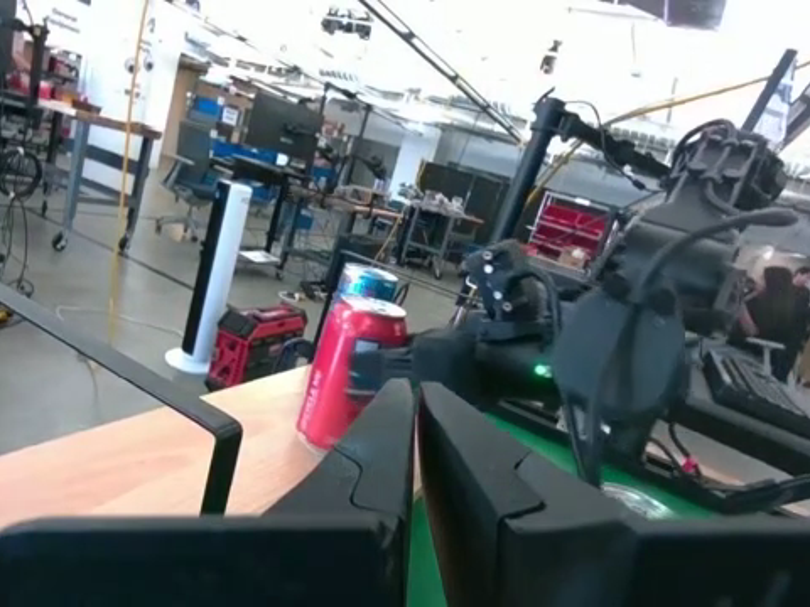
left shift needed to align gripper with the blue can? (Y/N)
Y
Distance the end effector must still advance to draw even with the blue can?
Along the tool axis, the blue can sits beyond the tool tip by 33.7 centimeters.
